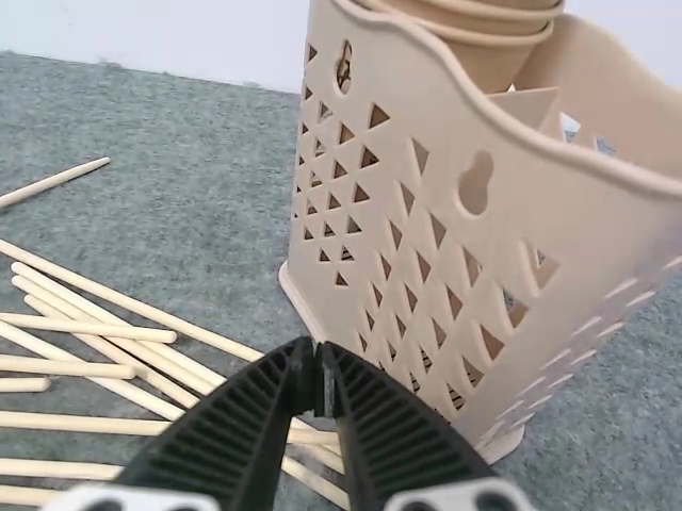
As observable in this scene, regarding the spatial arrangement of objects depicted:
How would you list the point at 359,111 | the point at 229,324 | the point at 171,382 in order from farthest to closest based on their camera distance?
the point at 229,324
the point at 171,382
the point at 359,111

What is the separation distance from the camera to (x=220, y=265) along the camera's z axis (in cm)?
26.4

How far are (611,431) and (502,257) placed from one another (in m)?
0.163

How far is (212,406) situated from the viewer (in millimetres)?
99

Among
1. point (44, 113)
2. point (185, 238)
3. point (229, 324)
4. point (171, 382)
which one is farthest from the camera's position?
point (44, 113)

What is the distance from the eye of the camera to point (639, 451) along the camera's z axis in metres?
0.226

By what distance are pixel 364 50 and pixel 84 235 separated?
19.4cm

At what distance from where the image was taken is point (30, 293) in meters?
0.226

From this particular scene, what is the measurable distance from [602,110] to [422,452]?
131 millimetres

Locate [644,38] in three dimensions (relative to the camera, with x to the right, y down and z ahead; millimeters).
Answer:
(251, -187, 412)

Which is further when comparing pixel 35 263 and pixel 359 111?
pixel 35 263

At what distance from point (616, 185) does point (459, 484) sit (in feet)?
0.205

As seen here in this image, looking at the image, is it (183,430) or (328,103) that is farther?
(328,103)

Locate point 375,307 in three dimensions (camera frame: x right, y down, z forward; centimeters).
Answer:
(0.9, 2.0, 18.5)

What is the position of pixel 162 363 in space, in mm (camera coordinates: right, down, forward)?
(-82, 47, 209)

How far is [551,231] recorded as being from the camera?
10.8 centimetres

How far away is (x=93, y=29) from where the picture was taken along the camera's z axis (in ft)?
1.254

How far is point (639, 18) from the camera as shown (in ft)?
1.313

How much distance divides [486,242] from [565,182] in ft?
0.094

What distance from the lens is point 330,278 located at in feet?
0.698

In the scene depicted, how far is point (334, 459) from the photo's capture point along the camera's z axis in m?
0.192

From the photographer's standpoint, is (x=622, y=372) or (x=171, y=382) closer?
(x=171, y=382)

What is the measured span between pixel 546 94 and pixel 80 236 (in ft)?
0.778
